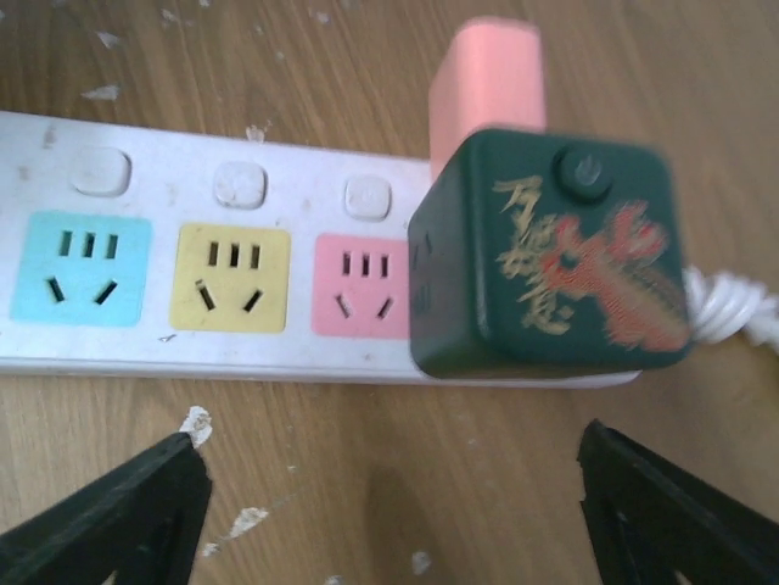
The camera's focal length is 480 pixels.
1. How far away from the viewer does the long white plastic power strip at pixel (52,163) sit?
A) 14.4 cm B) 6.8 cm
A) 14.4 cm
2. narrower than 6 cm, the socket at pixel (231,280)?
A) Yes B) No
A) Yes
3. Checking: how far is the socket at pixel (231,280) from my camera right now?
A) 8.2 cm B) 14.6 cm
B) 14.6 cm
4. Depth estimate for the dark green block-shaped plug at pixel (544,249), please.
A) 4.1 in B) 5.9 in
A) 4.1 in
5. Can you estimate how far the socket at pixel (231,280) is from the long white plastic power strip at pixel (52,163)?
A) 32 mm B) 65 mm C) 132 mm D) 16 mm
B) 65 mm
